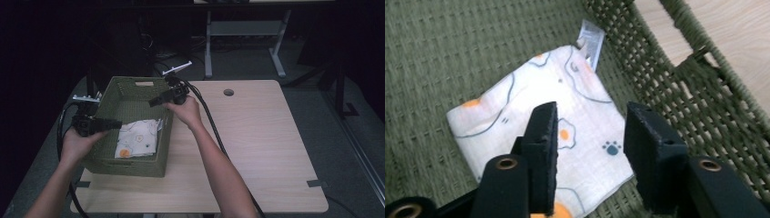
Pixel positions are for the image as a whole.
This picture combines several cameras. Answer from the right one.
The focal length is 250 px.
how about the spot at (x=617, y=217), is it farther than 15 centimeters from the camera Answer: yes
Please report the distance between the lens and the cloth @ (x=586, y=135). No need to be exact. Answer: 25 centimeters
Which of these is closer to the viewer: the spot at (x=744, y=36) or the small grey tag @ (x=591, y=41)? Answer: the small grey tag @ (x=591, y=41)
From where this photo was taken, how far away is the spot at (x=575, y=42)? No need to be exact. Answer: 31 centimeters
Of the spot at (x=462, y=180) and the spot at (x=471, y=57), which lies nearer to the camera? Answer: the spot at (x=462, y=180)
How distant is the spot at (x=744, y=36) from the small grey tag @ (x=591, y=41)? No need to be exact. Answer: 27 centimeters
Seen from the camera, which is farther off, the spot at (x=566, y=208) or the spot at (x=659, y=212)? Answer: the spot at (x=566, y=208)
